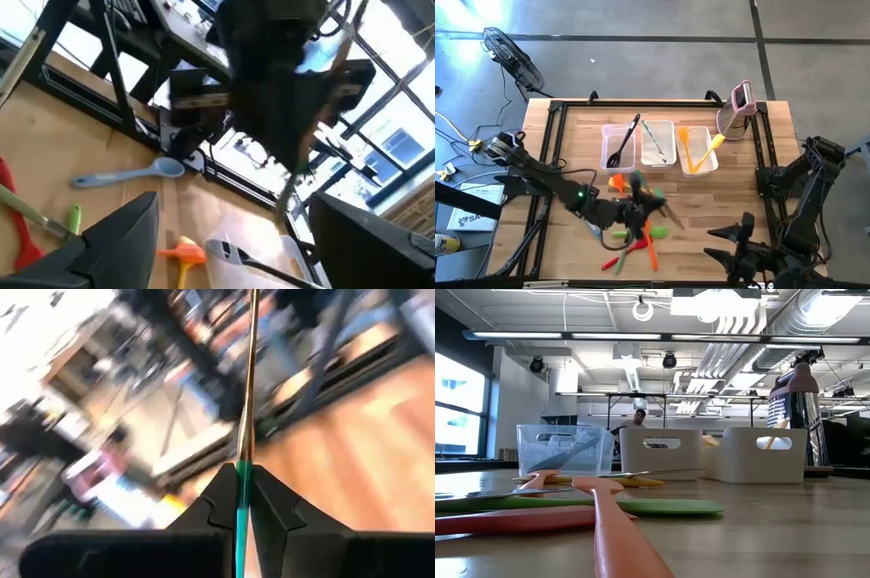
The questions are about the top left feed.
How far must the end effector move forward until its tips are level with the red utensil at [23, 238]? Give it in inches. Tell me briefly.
9.2 inches ahead.

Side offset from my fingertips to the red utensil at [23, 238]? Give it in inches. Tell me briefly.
About 9.1 inches to the left, I think.

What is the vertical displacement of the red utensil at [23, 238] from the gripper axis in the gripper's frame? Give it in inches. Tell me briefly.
Move 7.3 inches down.

